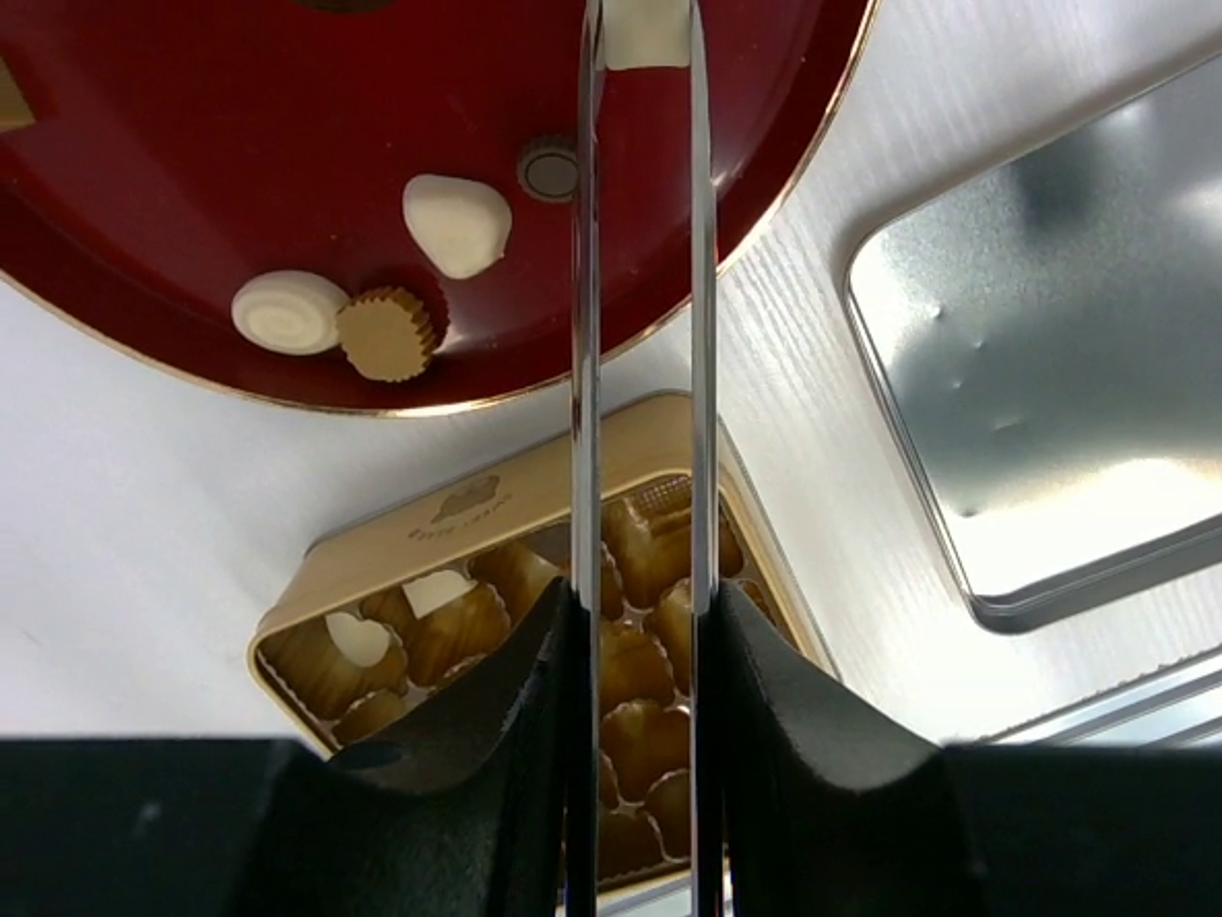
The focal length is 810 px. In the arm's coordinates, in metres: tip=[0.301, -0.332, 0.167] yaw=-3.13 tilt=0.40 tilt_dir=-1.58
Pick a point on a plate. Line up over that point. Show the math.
Plate: at (213, 141)
Going straight down, the gripper lands at: (643, 346)
Error right in the image ≈ -0.132 m
Error up in the image ≈ 0.067 m
Image right, in the arm's axes = (cos(yaw), sin(yaw)) = (cos(-3.13), sin(-3.13)) = (-1.000, -0.012)
Image up, in the arm's axes = (-sin(yaw), cos(yaw)) = (0.012, -1.000)
Move = error right × image right + error up × image up = -0.132 × (-1.000, -0.012) + 0.067 × (0.012, -1.000) = (0.133, -0.065) m
Goal = tip + move = (0.301, -0.332) + (0.133, -0.065) = (0.434, -0.397) m
Distance to move = √(0.133² + (-0.065)²) = 0.148 m
Lined up before the move (within 0.02 m)? 0.148 ≥ 0.02, so no
